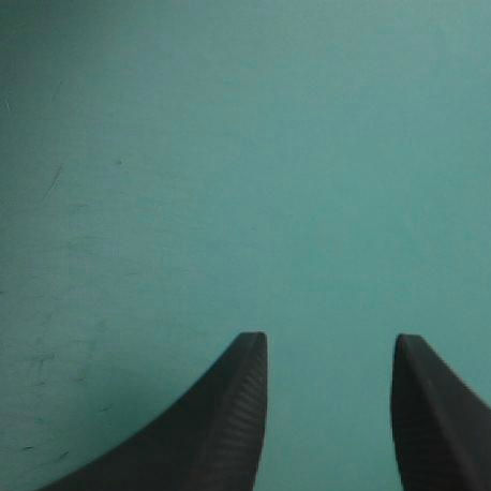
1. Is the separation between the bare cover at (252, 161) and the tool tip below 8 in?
no
